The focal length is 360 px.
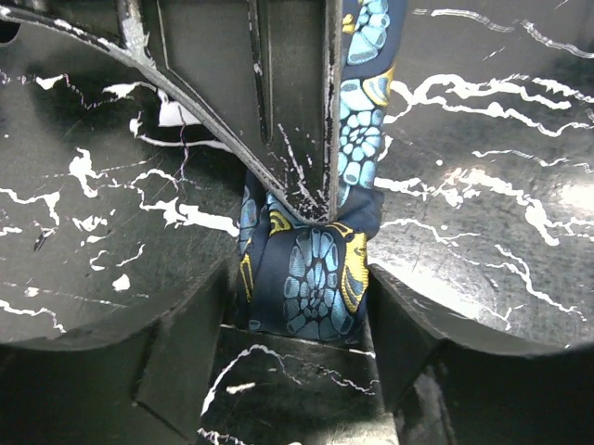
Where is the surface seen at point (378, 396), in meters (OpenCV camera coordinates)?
(0.033, 0.070, 0.147)

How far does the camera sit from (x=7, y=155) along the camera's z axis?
15.9 centimetres

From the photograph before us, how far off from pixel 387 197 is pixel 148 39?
4.43 inches

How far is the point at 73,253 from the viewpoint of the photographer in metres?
0.151

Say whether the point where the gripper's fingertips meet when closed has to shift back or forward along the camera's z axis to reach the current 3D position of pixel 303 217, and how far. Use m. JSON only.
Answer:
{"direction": "back", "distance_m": 0.019}

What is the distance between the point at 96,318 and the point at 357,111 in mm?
135

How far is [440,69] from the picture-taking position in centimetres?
18.4

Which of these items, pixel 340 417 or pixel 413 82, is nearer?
pixel 340 417

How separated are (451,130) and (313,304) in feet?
0.378

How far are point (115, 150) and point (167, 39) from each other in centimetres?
7.1

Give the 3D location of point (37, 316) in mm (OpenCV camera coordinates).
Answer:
(-106, 37, 145)

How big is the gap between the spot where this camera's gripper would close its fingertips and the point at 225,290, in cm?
3.0

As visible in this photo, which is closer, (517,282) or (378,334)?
(378,334)

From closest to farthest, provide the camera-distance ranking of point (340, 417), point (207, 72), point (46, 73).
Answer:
point (207, 72), point (340, 417), point (46, 73)

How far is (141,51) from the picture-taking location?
10.7cm

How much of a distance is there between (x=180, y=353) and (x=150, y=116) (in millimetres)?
116

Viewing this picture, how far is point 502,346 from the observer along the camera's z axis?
0.069 metres

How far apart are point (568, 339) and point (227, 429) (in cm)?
15.0

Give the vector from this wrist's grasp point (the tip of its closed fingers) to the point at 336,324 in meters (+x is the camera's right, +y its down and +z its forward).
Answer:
(0.015, 0.014, -0.027)

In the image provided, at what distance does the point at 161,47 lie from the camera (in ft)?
0.364

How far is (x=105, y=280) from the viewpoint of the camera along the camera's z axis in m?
0.150

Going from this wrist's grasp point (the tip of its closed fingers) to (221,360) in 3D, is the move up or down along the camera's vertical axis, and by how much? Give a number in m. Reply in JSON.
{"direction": "down", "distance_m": 0.035}

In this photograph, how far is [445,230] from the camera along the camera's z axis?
16.5cm

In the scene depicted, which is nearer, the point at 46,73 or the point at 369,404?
the point at 369,404

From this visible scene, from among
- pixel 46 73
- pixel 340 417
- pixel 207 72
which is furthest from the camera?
pixel 46 73

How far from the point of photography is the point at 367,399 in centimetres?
14.6

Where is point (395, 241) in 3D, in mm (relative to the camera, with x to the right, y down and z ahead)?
(44, 7, 162)
